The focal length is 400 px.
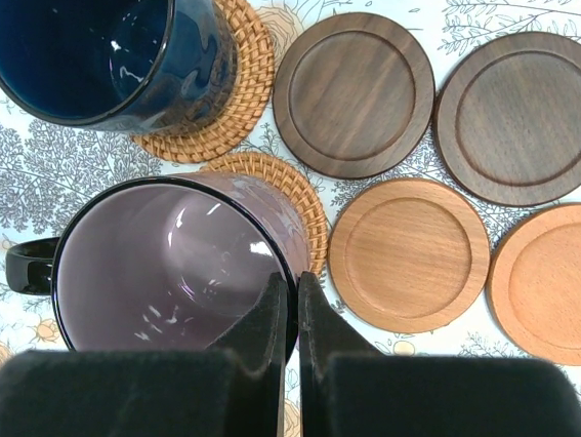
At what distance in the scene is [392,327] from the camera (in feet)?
0.762

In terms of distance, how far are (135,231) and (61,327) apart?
0.048 m

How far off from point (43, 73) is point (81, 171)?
0.306 ft

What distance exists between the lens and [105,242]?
159mm

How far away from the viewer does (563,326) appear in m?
0.215

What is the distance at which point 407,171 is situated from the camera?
229 mm

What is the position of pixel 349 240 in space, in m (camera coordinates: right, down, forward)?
(0.034, 0.013, 0.233)

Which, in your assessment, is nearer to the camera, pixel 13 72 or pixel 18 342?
pixel 13 72

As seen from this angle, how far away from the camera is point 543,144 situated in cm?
20.8

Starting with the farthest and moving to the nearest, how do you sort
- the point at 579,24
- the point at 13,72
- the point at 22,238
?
the point at 22,238 → the point at 579,24 → the point at 13,72

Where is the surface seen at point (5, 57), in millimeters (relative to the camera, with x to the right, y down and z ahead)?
(-119, -67, 171)

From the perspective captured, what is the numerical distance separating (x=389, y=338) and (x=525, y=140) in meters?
0.134

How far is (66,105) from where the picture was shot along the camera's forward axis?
7.19 inches

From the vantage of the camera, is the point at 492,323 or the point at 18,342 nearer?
the point at 492,323

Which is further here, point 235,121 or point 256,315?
point 235,121

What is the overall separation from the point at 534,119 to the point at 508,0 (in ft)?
0.209

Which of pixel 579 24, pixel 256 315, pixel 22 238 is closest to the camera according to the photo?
pixel 256 315

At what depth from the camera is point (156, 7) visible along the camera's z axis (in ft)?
0.748

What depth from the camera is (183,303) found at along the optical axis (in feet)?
0.667

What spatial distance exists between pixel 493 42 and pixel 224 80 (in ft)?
0.463

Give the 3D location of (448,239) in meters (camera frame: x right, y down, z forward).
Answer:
(0.088, 0.012, 0.222)

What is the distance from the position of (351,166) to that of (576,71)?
0.123 metres

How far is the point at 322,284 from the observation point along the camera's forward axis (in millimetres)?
245
